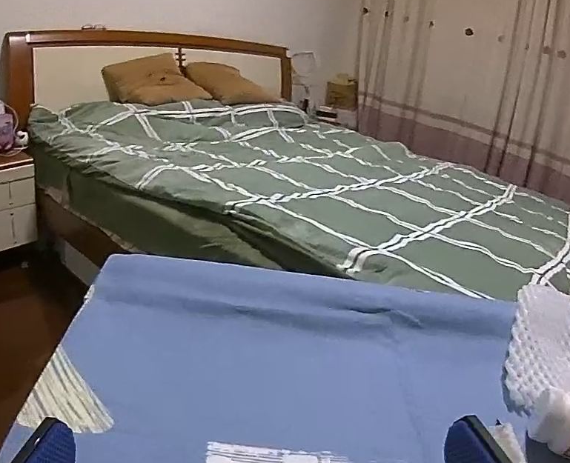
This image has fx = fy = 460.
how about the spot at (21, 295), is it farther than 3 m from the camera no
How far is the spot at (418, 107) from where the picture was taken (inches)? 123.9 in
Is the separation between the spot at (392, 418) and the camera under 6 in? no
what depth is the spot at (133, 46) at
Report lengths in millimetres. 2136 mm
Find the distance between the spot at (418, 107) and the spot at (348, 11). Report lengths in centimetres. 99.4 cm
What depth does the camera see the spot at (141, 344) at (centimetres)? 29.8 cm
